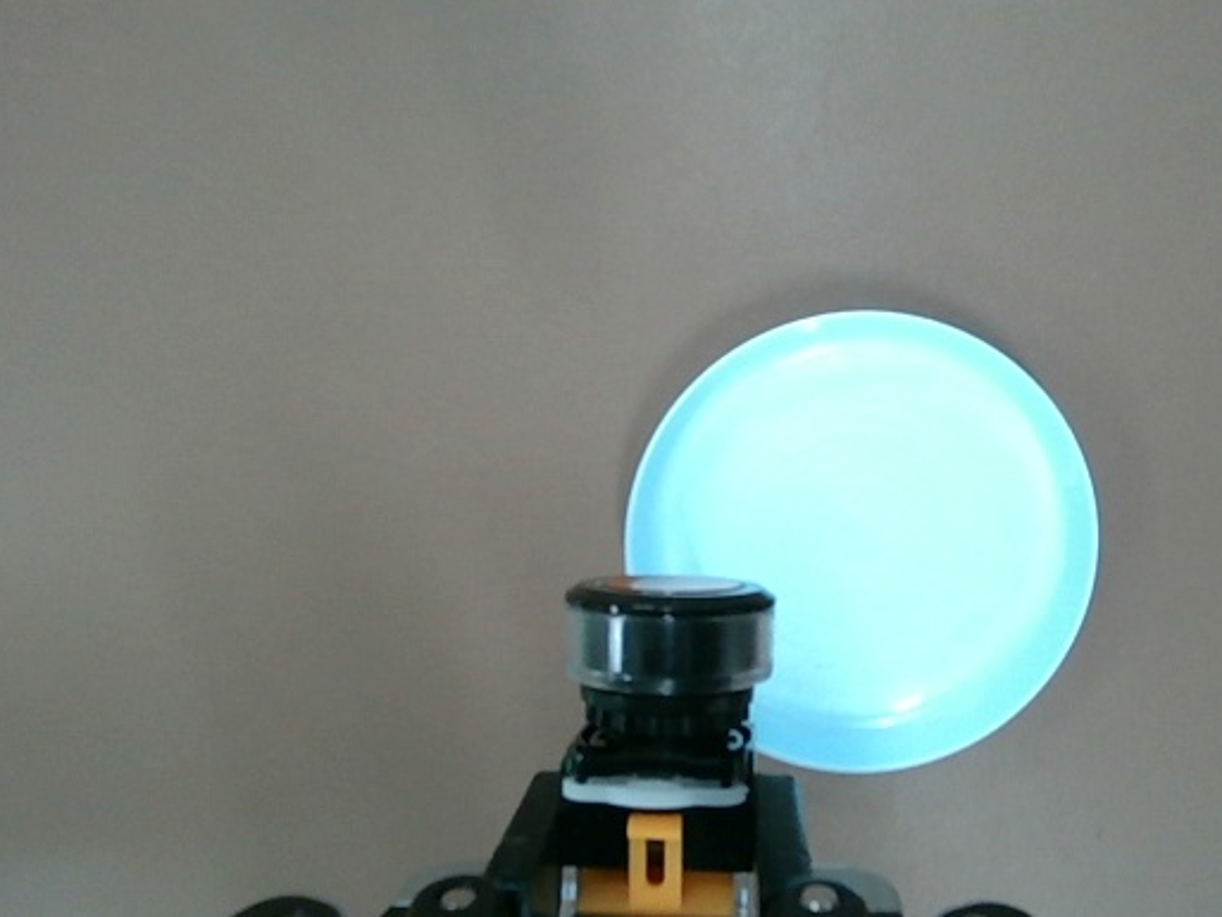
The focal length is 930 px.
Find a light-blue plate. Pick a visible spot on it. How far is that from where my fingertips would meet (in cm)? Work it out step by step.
Where the fingertips would meet: at (661, 859), depth ~ 16.4 cm
Light-blue plate: at (868, 465), depth ~ 37.5 cm
Ahead = object depth - fingertip depth = 37.5 - 16.4 = 21.1 cm
Right of the fingertips ~ 7.0 cm
Down from the fingertips ~ -8.0 cm
Total distance = sqrt(ahead**2 + right**2 + down**2) = sqrt(21.1**2 + 7.0**2 + (-8.0)**2) = 23.6 cm
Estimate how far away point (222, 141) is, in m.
0.367
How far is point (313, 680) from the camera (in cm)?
40.4
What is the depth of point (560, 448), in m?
0.383
